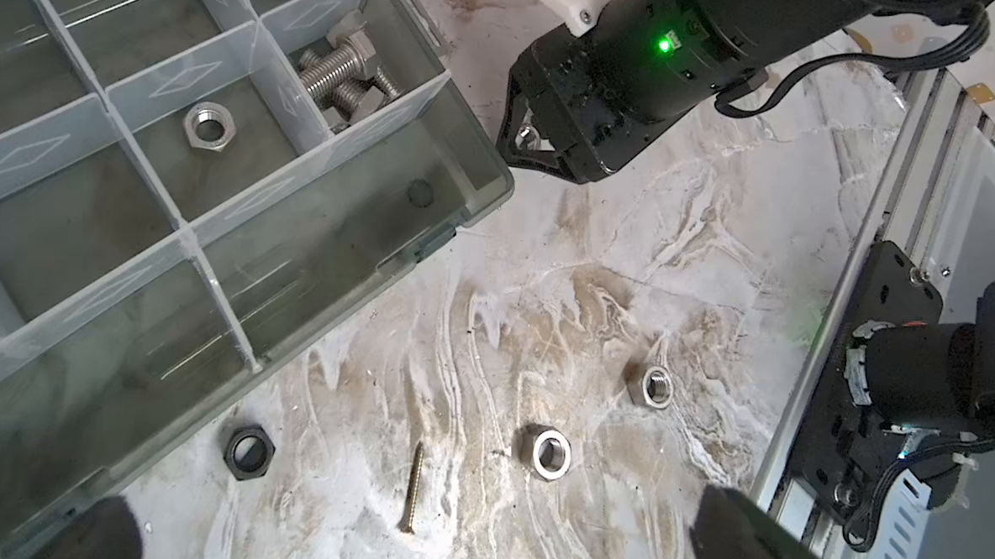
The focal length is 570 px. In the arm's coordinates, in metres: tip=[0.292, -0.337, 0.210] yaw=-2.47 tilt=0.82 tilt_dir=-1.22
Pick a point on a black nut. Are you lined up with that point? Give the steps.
Black nut: pixel (249, 449)
Where the gripper would land if it went straight down: (284, 448)
Error right in the image ≈ -0.016 m
Error up in the image ≈ 0.000 m
Image right, in the arm's axes = (cos(yaw), sin(yaw)) = (cos(-2.47), sin(-2.47)) = (-0.783, -0.622)
Image up, in the arm's axes = (-sin(yaw), cos(yaw)) = (0.622, -0.783)
Move = error right × image right + error up × image up = -0.016 × (-0.783, -0.622) + 0.000 × (0.622, -0.783) = (0.013, 0.010) m
New position = tip + move = (0.292, -0.337) + (0.013, 0.010) = (0.305, -0.327) m
Distance to move = √(0.013² + 0.010²) = 0.016 m
Lined up (within 0.02 m)? 0.016 < 0.02, so yes
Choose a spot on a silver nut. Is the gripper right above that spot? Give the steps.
Silver nut: pixel (209, 124)
Where the gripper would land if it went straight down: (284, 448)
Error right in the image ≈ -0.049 m
Error up in the image ≈ 0.150 m
Image right, in the arm's axes = (cos(yaw), sin(yaw)) = (cos(-2.47), sin(-2.47)) = (-0.783, -0.622)
Image up, in the arm's axes = (-sin(yaw), cos(yaw)) = (0.622, -0.783)
Move = error right × image right + error up × image up = -0.049 × (-0.783, -0.622) + 0.150 × (0.622, -0.783) = (0.132, -0.087) m
New position = tip + move = (0.292, -0.337) + (0.132, -0.087) = (0.424, -0.424) m
Distance to move = √(0.132² + (-0.087)²) = 0.158 m
Lined up (within 0.02 m)? 0.158 ≥ 0.02, so no
